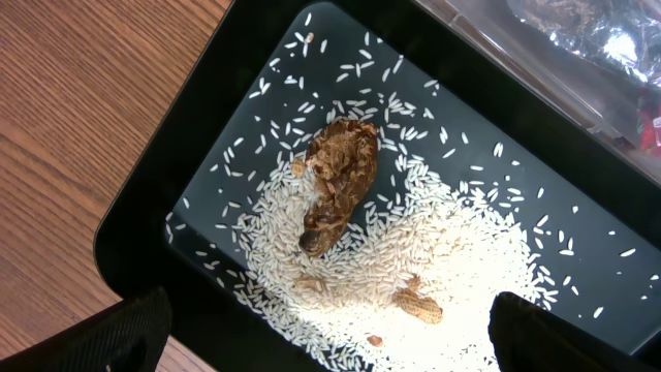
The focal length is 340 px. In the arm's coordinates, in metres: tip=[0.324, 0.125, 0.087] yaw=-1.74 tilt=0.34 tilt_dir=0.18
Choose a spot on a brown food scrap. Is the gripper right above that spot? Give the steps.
Brown food scrap: at (341, 159)
Going straight down, the gripper lands at: (348, 228)
Error right in the image ≈ -0.003 m
Error up in the image ≈ 0.038 m
Image right, in the arm's axes = (cos(yaw), sin(yaw)) = (cos(-1.74), sin(-1.74)) = (-0.168, -0.986)
Image up, in the arm's axes = (-sin(yaw), cos(yaw)) = (0.986, -0.168)
Move = error right · image right + error up · image up = -0.003 · (-0.168, -0.986) + 0.038 · (0.986, -0.168) = (0.038, -0.003) m
New position = tip + move = (0.324, 0.125) + (0.038, -0.003) = (0.362, 0.122) m
Length of the move = √(0.038² + (-0.003)²) = 0.038 m
Lined up (within 0.02 m)? 0.038 ≥ 0.02, so no
